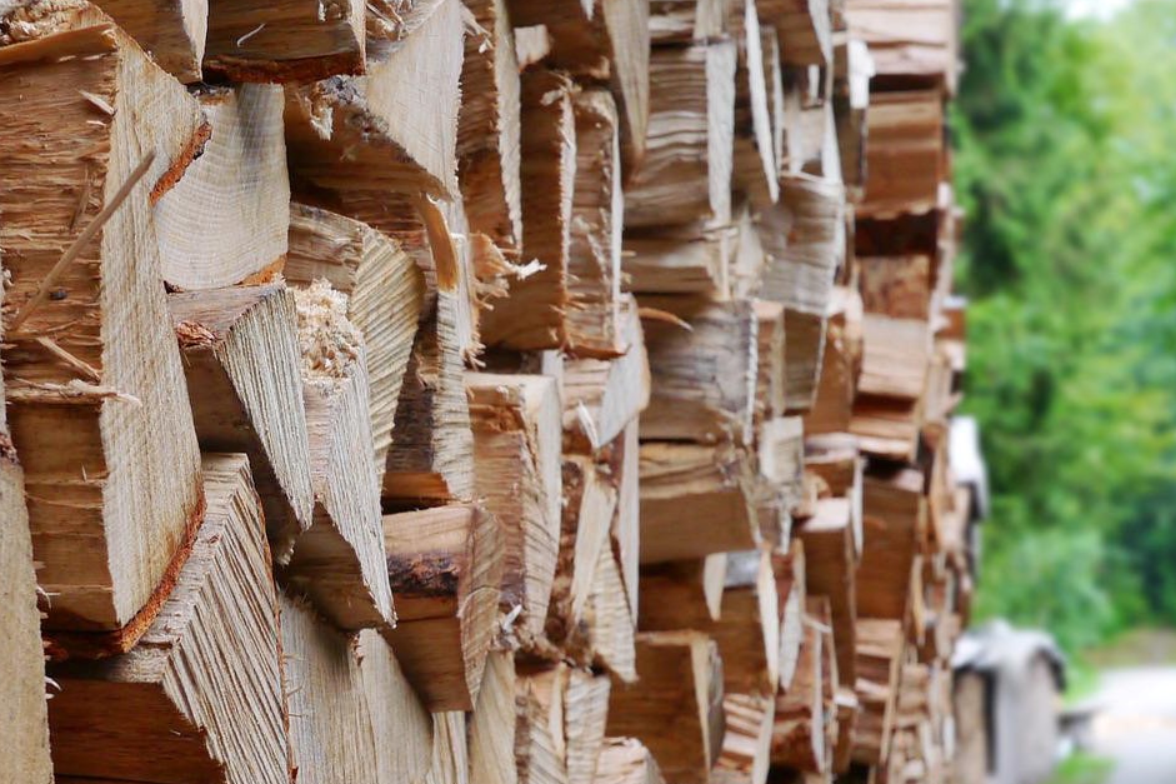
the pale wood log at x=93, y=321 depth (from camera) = 90.8 centimetres
